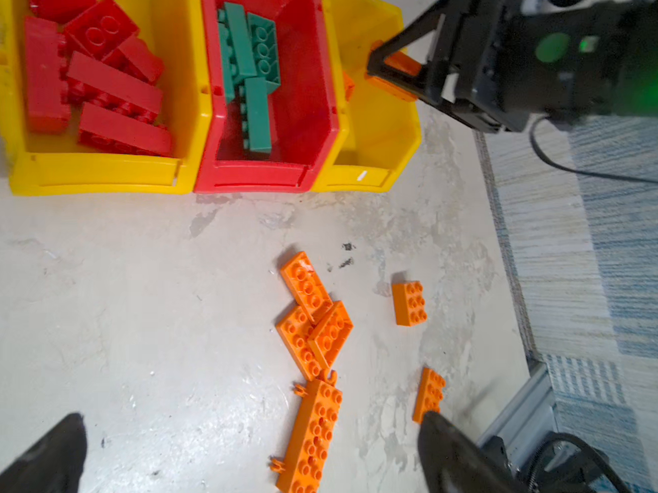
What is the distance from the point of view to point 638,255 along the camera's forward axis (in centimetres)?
60.9

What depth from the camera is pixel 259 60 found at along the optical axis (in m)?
0.317

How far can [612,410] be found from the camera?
2.254 ft

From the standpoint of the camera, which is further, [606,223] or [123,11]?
[606,223]

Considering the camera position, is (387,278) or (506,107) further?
(387,278)

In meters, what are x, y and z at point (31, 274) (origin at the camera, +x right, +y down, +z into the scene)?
(-0.203, 0.019, 0.194)

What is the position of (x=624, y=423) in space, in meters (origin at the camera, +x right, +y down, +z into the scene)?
(0.458, 0.264, 0.680)

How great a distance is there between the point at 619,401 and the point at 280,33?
746 mm

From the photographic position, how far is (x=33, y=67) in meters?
0.177

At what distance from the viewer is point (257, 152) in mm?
300

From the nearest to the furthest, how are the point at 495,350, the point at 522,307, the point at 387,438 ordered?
the point at 387,438, the point at 495,350, the point at 522,307

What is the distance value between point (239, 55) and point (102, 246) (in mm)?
194

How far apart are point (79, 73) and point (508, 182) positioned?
690 mm

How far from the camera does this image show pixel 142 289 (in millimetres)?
245

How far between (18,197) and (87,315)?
92 mm

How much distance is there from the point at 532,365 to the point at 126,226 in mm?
732

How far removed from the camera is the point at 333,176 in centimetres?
34.2

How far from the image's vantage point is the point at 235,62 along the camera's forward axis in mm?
286

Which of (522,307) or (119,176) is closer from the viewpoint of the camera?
(119,176)

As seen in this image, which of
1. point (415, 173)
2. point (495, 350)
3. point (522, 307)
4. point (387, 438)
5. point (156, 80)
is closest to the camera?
point (156, 80)

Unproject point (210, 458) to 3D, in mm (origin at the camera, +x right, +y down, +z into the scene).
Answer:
(-100, 166, 274)

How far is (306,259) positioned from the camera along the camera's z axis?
1.146 feet

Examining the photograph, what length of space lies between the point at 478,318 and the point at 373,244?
0.821ft
